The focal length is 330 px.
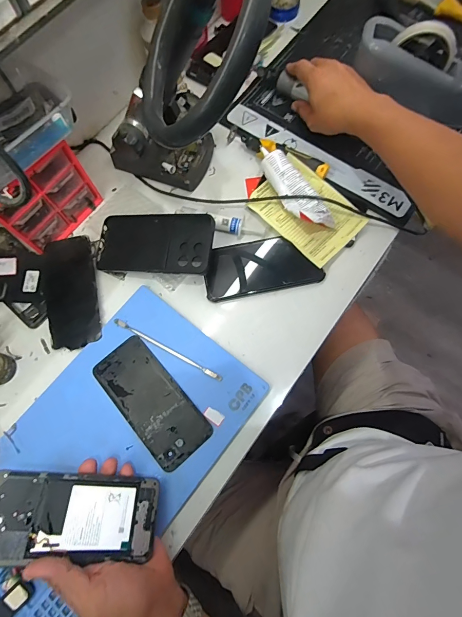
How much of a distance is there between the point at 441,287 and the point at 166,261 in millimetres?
1144

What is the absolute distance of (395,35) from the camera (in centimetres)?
46.5

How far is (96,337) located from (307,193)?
1.133ft

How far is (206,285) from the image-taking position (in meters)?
0.452

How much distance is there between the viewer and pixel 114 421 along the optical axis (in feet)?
1.323

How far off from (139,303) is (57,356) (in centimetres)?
12.6

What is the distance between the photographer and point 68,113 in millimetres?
373

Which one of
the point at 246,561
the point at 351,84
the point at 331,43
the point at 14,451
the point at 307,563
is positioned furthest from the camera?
the point at 331,43

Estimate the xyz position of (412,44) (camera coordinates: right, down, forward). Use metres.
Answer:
(0.255, -0.369, 0.463)

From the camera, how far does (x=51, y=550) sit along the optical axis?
306 mm

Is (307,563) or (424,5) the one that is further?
(424,5)

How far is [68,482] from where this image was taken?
1.100 feet

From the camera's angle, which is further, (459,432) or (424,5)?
(424,5)

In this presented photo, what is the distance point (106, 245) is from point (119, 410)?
0.227 meters

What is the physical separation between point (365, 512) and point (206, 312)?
284 mm

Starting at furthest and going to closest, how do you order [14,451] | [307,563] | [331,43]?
1. [331,43]
2. [14,451]
3. [307,563]

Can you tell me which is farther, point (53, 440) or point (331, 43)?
point (331, 43)

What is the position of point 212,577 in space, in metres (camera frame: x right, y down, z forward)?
(-0.029, 0.427, 0.525)

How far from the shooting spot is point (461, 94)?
18.89 inches

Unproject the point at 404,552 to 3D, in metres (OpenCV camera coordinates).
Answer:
(0.150, 0.210, 0.285)

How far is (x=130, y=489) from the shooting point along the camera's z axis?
14.03 inches

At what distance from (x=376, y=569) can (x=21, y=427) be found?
0.408 metres

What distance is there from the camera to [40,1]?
0.282 m
